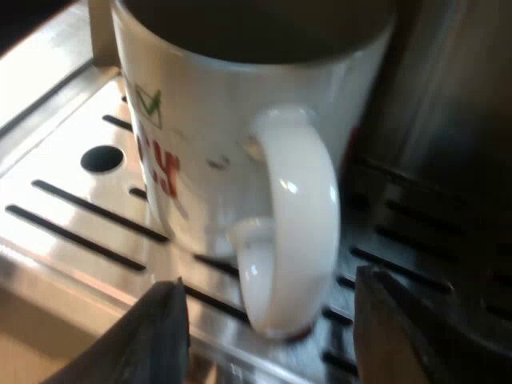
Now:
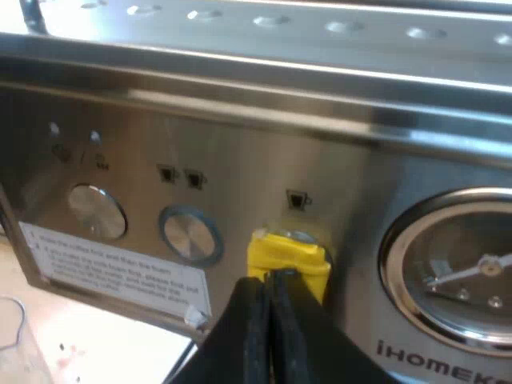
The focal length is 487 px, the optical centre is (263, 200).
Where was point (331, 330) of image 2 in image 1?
on the gripper
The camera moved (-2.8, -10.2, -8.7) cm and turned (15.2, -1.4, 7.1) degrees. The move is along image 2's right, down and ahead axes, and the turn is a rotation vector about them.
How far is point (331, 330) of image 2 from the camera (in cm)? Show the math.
Same point in image 1: it moves with the camera, so can't triangulate
Estimated depth ≈ 8.9 cm
